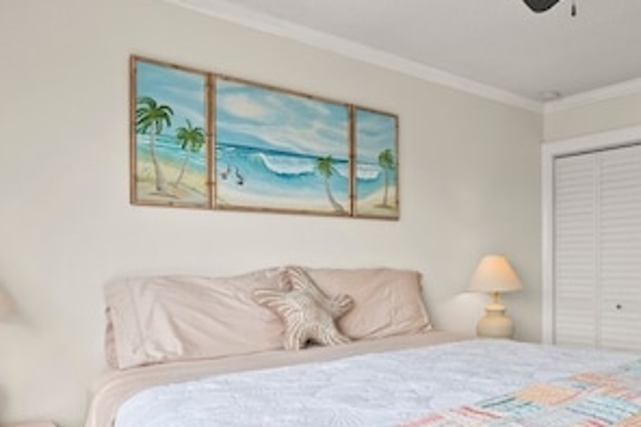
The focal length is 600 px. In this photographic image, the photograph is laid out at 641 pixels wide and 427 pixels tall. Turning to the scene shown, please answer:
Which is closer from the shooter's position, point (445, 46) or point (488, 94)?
point (445, 46)

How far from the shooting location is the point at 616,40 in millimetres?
3204

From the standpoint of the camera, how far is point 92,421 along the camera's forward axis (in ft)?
7.06

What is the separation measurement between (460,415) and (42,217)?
1927 mm

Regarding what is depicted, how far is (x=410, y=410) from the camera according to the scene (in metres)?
1.55

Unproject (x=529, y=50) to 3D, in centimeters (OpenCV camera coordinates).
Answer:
(123, -93, 345)

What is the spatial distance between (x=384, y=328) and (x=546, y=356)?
103 cm

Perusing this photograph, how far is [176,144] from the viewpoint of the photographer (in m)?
2.96

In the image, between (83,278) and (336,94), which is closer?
(83,278)

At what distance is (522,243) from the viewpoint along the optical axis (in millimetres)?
4263

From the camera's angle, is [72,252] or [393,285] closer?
[72,252]

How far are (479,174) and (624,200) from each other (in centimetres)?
102

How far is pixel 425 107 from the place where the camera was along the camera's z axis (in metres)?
3.85

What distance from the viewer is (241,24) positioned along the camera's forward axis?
3.21 m

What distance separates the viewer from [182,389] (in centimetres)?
195

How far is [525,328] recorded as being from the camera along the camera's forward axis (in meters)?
4.18

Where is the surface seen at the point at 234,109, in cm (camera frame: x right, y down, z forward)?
(-38, -48, 313)

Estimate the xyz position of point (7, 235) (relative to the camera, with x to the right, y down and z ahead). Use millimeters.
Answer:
(-1149, 107, 2555)

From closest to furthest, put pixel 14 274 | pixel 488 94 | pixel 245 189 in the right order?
pixel 14 274, pixel 245 189, pixel 488 94

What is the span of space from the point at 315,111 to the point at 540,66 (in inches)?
57.3

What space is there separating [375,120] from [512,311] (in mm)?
1694

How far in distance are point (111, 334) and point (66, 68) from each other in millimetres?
1094

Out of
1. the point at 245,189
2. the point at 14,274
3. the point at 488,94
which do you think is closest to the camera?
the point at 14,274
